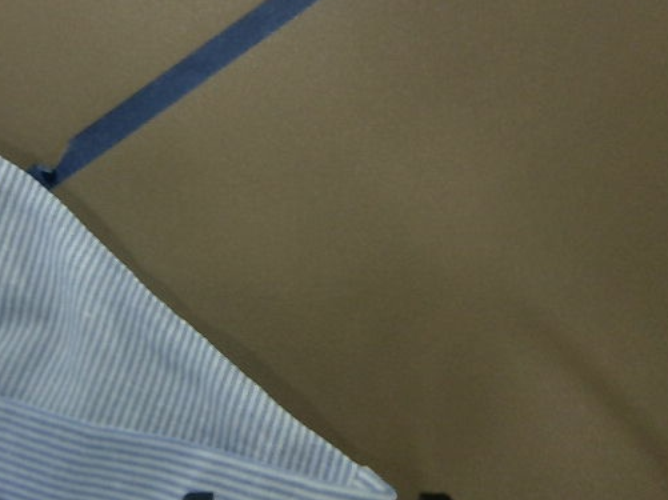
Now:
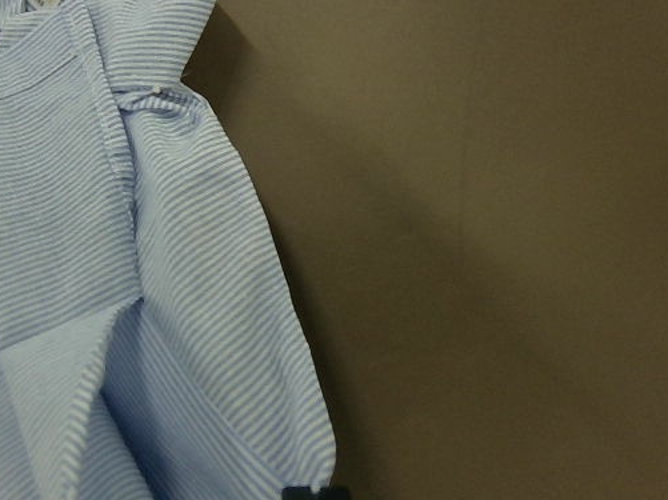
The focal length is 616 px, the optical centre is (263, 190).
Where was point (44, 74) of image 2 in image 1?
out of view
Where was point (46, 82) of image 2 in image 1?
out of view
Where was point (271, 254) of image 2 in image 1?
moved
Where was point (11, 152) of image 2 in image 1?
out of view
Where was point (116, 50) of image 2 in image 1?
out of view
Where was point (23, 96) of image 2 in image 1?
out of view
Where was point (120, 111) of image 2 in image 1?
out of view
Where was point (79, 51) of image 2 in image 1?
out of view
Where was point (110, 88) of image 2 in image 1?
out of view
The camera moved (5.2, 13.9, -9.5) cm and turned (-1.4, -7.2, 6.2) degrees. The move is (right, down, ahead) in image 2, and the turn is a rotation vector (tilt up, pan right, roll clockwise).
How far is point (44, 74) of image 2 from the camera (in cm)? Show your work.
Same point in image 1: out of view, so can't triangulate
Depth by eye ≈ 22.8 cm
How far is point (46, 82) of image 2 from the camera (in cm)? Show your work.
Same point in image 1: out of view, so can't triangulate
Depth by eye ≈ 22.7 cm
